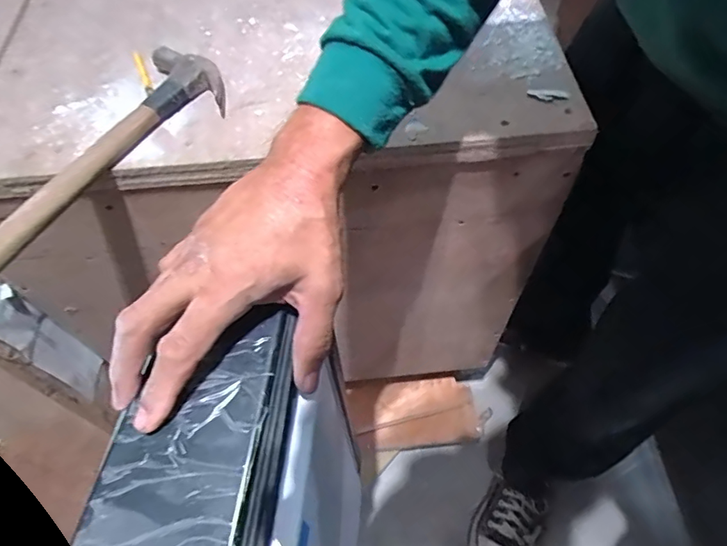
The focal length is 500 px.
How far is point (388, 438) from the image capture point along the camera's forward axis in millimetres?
1020

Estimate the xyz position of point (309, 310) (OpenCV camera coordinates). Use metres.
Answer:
(-0.033, 0.023, 0.310)

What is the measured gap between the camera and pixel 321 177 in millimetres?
316

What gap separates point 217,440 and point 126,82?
414 mm

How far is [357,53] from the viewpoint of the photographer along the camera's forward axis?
31.1 cm

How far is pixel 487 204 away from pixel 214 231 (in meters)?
0.34

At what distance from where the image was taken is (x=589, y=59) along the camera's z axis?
54.9 centimetres

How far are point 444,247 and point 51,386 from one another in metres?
0.57

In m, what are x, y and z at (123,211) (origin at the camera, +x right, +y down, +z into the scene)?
(-0.248, -0.063, 0.523)

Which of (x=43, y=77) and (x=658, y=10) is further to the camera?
(x=43, y=77)

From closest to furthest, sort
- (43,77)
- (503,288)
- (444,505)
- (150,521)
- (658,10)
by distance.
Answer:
(150,521)
(658,10)
(43,77)
(503,288)
(444,505)

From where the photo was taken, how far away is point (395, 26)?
0.31 meters

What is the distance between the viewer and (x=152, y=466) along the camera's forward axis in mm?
277

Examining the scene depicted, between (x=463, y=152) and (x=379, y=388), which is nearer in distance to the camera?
(x=463, y=152)

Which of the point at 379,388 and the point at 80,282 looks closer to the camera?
the point at 80,282

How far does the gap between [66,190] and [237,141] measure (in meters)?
0.15

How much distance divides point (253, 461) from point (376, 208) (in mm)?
328

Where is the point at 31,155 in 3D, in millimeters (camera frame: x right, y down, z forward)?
(-311, -110, 478)

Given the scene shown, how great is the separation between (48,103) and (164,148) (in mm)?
148

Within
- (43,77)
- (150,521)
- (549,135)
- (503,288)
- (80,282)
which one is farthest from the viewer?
(503,288)

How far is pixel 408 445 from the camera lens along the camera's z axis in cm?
102.6

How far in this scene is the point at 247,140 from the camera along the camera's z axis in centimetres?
47.4

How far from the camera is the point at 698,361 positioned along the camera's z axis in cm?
47.9
